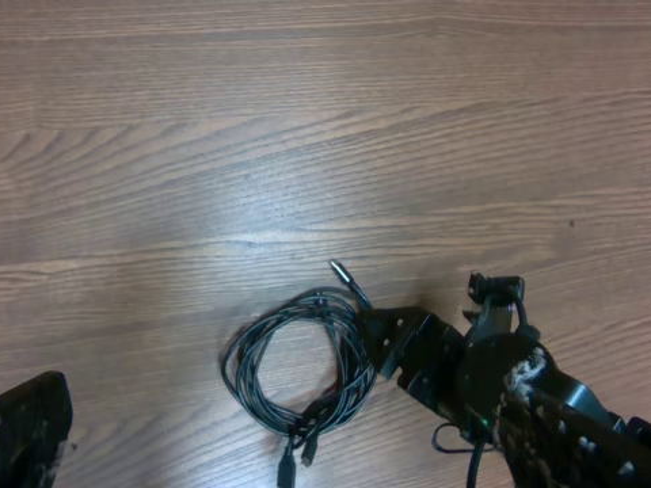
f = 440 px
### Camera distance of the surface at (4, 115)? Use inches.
15.4 inches

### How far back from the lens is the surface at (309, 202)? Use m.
0.468 meters

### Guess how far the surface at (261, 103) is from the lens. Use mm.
458 millimeters

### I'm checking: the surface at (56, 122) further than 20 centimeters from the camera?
Yes

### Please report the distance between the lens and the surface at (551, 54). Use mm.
560 millimeters

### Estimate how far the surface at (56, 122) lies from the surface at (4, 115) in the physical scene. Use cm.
4.6 centimeters

